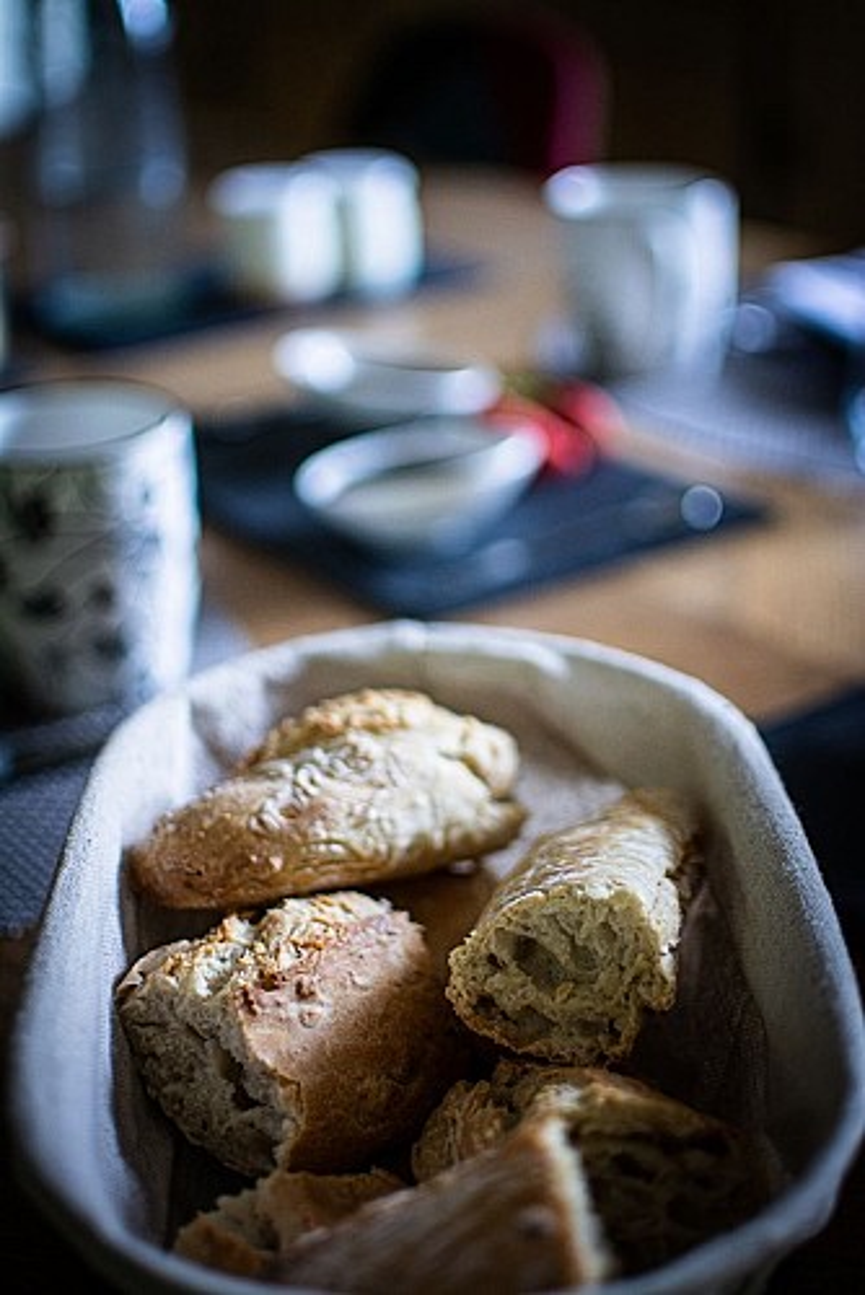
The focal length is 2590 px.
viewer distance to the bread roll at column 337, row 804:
79.8 cm
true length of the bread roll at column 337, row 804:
12.4 cm
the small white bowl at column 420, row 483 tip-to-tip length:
10.1 cm
